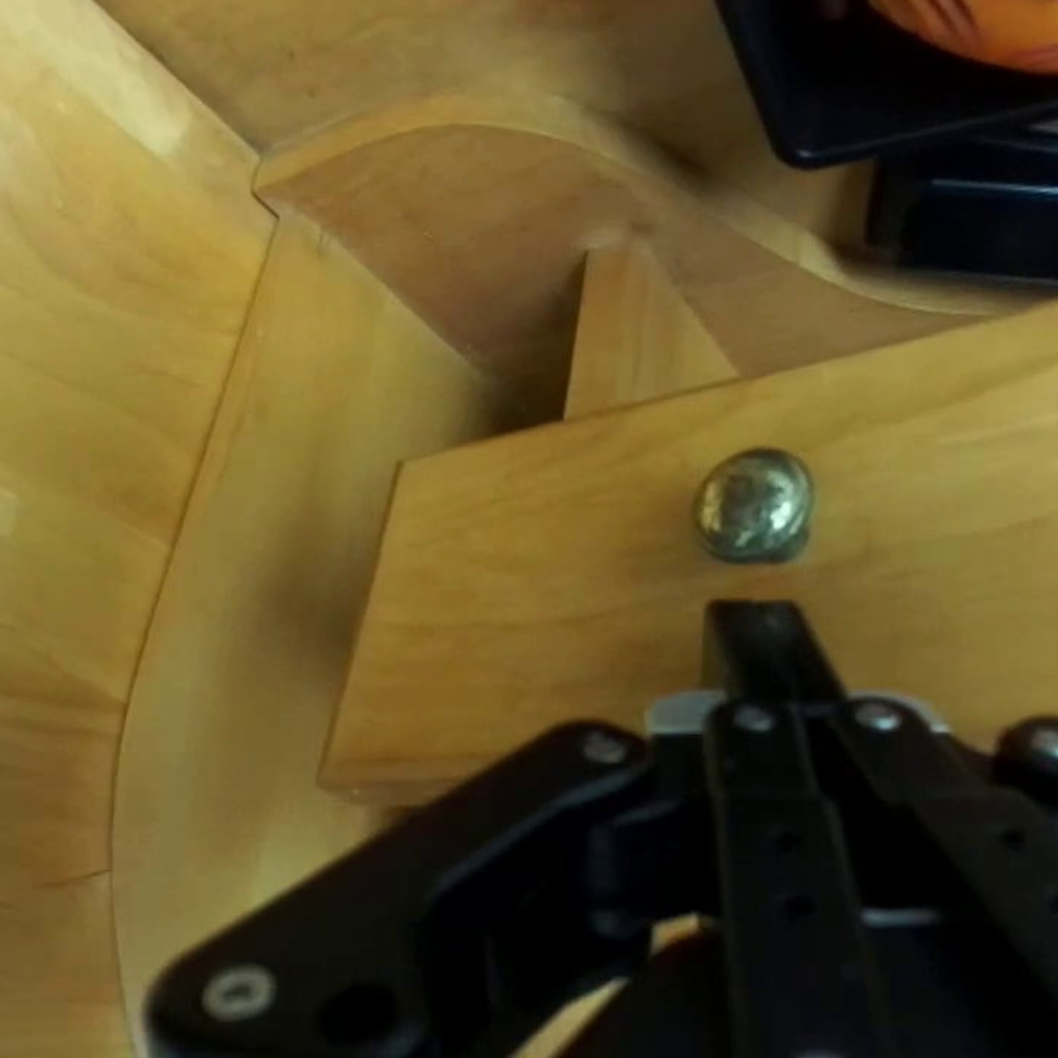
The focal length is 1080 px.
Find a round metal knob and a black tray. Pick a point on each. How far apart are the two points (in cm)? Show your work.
Round metal knob: pixel (754, 504), depth: about 18.9 cm
Black tray: pixel (858, 93), depth: about 28.5 cm
Offset in the image plane: about 12.0 cm
Depth offset = 28.5 - 18.9 = 9.6 cm
Total distance = sqrt(offset in the image plane^2 + depth offset^2) = sqrt(12.0^2 + 9.6^2) = 15.4 cm
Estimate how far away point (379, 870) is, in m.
0.10
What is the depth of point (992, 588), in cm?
16.9
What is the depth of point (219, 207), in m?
0.36
